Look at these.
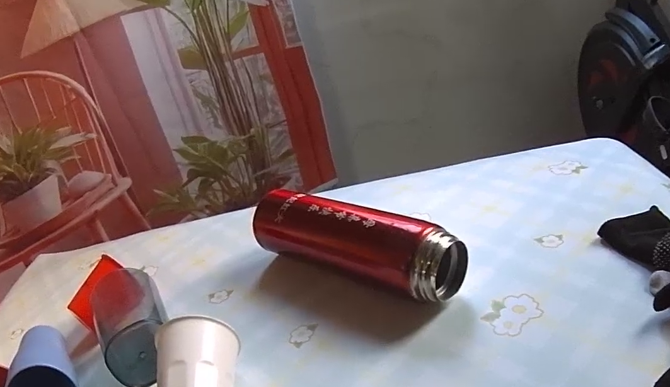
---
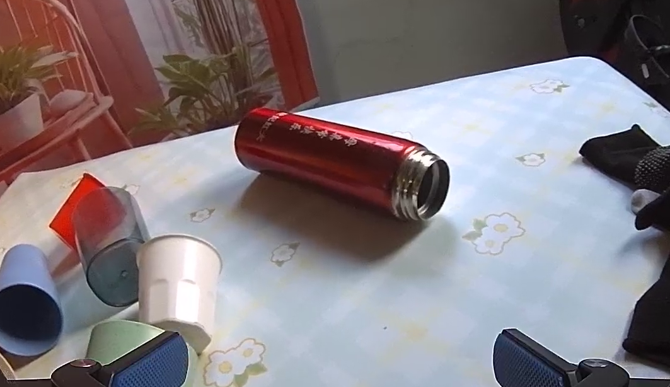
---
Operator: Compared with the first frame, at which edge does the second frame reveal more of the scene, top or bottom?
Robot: Bottom
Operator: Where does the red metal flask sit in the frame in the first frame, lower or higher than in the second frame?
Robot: Lower
